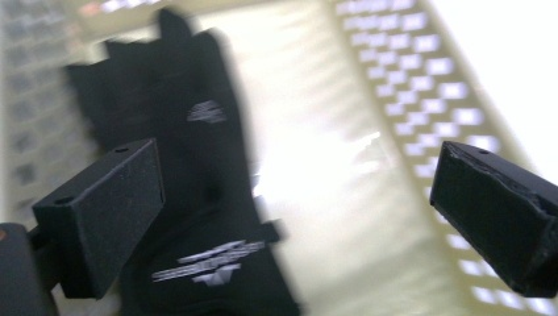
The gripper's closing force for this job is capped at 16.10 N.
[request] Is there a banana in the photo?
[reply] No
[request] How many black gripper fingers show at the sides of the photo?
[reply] Two
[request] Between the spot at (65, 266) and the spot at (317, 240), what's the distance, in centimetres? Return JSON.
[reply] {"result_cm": 14.5}
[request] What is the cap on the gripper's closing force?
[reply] 16.10 N
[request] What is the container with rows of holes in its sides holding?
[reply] A black glove-like item
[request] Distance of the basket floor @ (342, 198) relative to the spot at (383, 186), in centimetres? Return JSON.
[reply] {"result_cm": 3.1}
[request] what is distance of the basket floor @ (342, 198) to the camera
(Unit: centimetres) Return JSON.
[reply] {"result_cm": 19.2}
